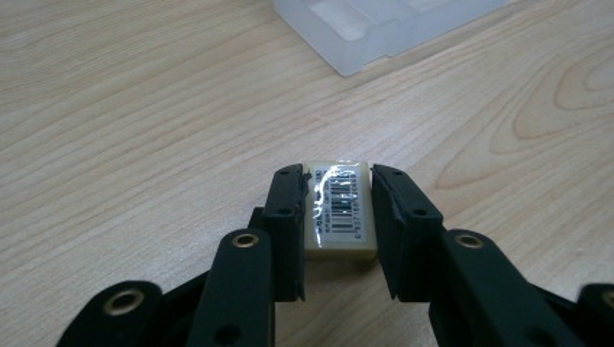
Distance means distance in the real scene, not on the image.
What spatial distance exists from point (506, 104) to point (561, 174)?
0.038m

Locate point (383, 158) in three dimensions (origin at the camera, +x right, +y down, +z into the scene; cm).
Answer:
(3.1, -0.6, 12.8)

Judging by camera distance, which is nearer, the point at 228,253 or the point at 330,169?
the point at 228,253

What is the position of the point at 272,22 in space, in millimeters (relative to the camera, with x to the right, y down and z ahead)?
(-19, -85, 175)

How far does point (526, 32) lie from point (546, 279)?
0.137m

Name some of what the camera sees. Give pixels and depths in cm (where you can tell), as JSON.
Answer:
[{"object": "box", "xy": [377, 25]}, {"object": "small cream eraser", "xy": [341, 210], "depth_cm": 9.3}]

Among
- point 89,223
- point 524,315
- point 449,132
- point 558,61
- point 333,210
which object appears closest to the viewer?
point 524,315

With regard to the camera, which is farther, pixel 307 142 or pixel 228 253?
pixel 307 142

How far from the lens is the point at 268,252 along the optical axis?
0.219ft

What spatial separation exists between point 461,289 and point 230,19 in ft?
0.578

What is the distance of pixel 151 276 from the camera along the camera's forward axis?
0.340ft

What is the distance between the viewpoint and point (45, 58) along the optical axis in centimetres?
15.9

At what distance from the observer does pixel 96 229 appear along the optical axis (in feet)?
0.368

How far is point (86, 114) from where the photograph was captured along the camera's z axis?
0.140 m

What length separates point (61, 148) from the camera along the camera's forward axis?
13.0 cm

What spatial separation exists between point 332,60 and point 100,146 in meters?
0.110

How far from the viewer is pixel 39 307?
9.9 centimetres

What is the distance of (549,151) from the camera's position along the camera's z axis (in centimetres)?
12.9
